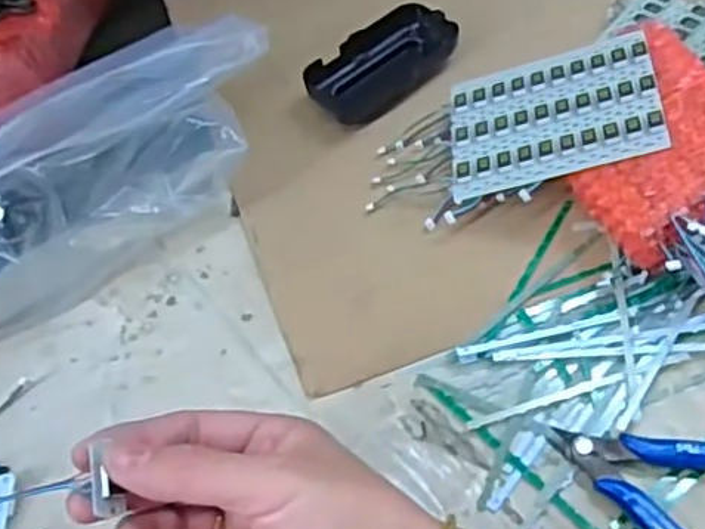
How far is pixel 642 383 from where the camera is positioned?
0.435 metres

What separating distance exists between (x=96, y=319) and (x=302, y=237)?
0.125 m

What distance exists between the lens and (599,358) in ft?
1.478

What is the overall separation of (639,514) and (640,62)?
10.41 inches

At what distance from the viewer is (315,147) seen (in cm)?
56.2

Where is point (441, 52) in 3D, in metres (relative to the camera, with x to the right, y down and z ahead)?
(0.062, -0.145, 0.580)

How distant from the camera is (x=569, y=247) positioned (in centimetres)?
49.7

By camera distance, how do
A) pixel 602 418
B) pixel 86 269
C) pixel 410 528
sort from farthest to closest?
pixel 86 269
pixel 602 418
pixel 410 528

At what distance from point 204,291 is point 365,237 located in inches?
3.90

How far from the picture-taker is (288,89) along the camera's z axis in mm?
601

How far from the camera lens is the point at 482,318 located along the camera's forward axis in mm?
478

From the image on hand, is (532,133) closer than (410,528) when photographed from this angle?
No

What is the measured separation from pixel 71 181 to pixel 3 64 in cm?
13.2

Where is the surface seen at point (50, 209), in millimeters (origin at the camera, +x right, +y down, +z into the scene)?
(-157, -29, 470)

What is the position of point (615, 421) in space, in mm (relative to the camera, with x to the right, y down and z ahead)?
(135, 81, 425)

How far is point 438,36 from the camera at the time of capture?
0.591m

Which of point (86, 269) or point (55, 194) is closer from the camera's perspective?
point (55, 194)

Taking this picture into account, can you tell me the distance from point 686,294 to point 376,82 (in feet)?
0.830

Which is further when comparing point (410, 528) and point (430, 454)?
point (430, 454)

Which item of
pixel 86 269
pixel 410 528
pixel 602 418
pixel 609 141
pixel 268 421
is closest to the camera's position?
pixel 410 528

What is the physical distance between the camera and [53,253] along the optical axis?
53.7 cm

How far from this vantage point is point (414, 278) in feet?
1.635

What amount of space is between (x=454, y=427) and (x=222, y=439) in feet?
0.433
